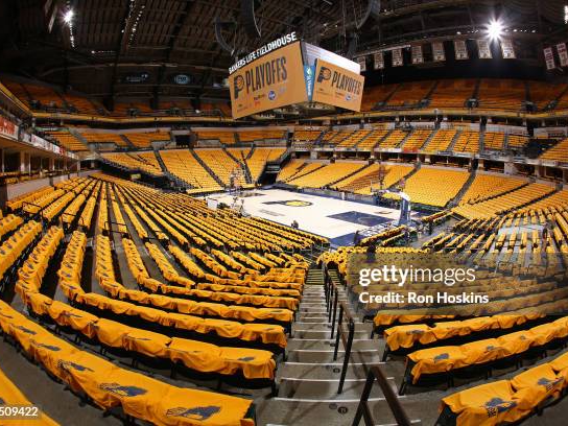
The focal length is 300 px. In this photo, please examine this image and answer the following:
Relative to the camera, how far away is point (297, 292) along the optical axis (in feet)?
22.8

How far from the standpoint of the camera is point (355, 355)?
455cm

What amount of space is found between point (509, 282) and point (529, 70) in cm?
4347

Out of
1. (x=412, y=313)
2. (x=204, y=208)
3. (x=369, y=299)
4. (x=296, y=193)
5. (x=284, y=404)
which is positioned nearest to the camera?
(x=284, y=404)

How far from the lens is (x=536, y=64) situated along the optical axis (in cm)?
3545

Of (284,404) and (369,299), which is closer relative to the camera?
(284,404)

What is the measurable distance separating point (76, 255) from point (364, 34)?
124 feet

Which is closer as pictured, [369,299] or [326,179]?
[369,299]

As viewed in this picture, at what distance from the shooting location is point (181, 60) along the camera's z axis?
4104 centimetres

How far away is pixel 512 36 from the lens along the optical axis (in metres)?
28.7

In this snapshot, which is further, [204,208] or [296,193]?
[296,193]

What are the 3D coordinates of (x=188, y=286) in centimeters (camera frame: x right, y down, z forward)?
(-242, 187, 764)

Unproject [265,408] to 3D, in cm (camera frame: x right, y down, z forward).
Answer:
(-21, 224, 342)

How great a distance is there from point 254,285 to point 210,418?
17.3 ft

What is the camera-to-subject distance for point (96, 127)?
148 ft

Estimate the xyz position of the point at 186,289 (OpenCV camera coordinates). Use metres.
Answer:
(-2.25, 1.77, 6.93)

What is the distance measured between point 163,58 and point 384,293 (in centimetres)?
4323

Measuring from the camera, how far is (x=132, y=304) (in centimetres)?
562

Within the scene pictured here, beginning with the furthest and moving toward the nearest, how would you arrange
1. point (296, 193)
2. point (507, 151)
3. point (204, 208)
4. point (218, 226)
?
point (296, 193), point (507, 151), point (204, 208), point (218, 226)

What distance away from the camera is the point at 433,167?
35.2m

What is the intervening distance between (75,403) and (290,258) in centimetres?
976

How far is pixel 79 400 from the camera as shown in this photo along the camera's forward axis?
366cm

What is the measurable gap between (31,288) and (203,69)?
143ft
